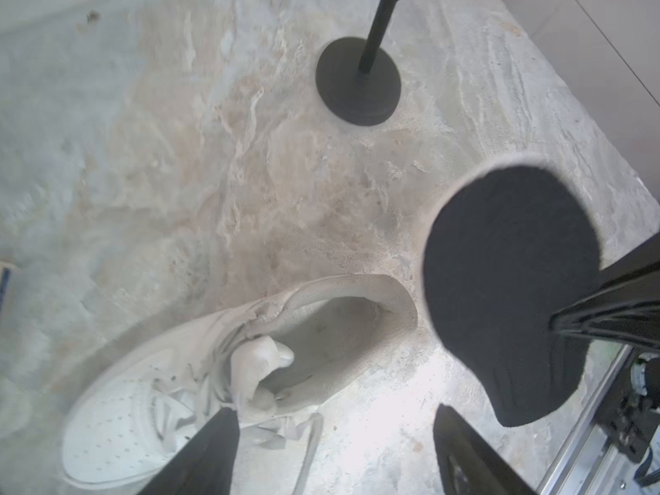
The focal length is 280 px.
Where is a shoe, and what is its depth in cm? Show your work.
Location: (131, 399)
Opposite edges: (62, 437), (416, 321)
Apparent size = √((416 − 62)² + (437 − 321)²) = 373 px
Physical size ≈ 26.2 cm
Distance from the camera = focal length × physical size ÷ apparent size = 280 × 26.2 ÷ 373 = 19.7 cm
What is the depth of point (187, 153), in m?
0.293
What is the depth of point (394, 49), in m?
0.397
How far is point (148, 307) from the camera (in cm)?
25.9
